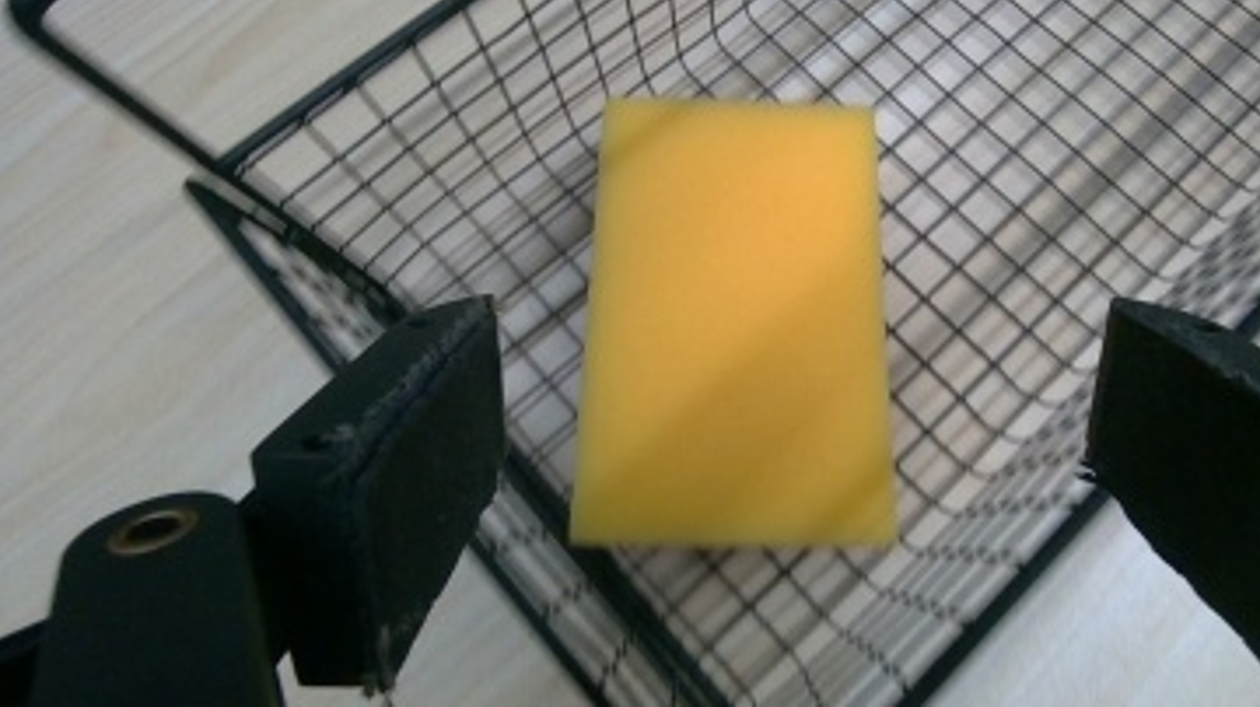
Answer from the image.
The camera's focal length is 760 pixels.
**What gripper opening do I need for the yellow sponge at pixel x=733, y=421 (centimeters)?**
To fit around the yellow sponge at pixel x=733, y=421, the fingers should spread 6.4 centimeters.

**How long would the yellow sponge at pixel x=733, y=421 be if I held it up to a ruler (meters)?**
Tip to tip, the yellow sponge at pixel x=733, y=421 measures about 0.102 meters.

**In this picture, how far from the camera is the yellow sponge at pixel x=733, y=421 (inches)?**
The camera sees the yellow sponge at pixel x=733, y=421 at a depth of 6.3 inches.

